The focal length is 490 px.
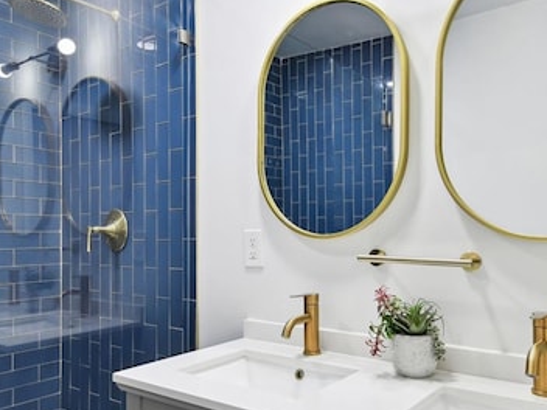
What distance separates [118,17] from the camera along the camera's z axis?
1938 millimetres

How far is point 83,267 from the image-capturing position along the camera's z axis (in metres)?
1.91

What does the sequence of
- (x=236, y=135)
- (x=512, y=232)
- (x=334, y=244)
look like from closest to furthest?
(x=512, y=232), (x=334, y=244), (x=236, y=135)

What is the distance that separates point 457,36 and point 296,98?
0.55m

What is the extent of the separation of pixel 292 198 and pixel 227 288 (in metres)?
0.43

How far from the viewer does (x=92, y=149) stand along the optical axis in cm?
190

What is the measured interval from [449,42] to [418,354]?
835mm

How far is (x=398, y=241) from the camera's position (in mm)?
1406

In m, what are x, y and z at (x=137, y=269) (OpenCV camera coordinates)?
(-0.53, 0.25, 1.91)

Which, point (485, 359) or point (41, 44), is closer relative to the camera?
point (485, 359)

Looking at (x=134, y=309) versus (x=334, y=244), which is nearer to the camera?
(x=334, y=244)

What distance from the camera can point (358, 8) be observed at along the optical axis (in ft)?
4.99

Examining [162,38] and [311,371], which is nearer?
[311,371]

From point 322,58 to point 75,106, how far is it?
3.15 feet

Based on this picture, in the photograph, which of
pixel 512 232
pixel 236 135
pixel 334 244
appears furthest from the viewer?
pixel 236 135

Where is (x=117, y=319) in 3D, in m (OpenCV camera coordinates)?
(-0.62, 0.46, 1.94)

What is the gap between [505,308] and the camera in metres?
1.20

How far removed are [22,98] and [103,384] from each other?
115 cm

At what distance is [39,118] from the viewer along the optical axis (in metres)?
1.85

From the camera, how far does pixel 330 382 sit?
4.45ft

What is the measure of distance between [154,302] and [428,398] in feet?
3.82

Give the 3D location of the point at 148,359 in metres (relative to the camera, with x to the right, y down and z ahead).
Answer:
(-0.49, 0.61, 1.92)

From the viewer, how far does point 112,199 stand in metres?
1.90
